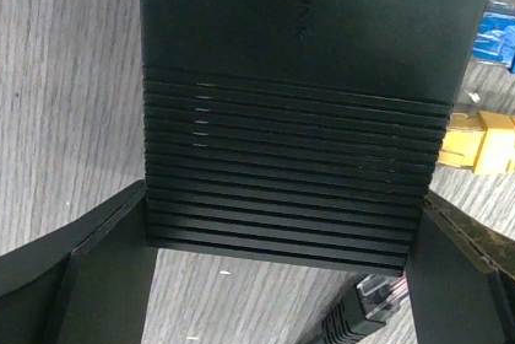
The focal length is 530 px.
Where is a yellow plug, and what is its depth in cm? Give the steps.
Position in the image: (494, 143)
Opposite edges: (501, 172), (508, 115)
Size in the image = sqrt((508 - 501)^2 + (172 - 115)^2) = 57 px
Physical size ≈ 1.4 cm
Distance from the camera = focal length * physical size / size in the image = 530 * 1.4 / 57 = 13.0 cm
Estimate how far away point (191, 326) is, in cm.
18.6
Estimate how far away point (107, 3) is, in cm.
13.2
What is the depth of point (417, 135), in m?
0.112
